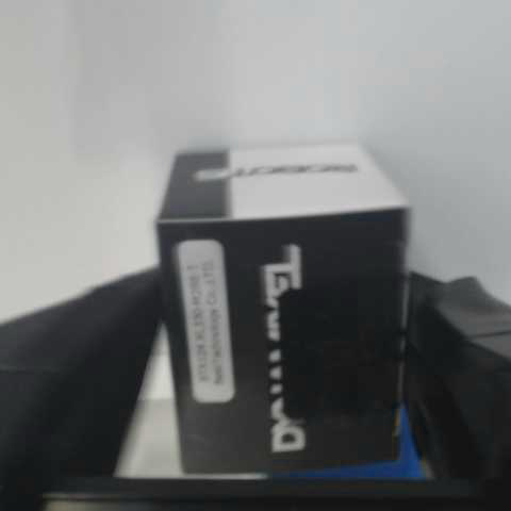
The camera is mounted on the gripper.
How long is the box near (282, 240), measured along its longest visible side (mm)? 76
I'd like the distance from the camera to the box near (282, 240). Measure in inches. 5.0
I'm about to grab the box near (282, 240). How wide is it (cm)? 4.5
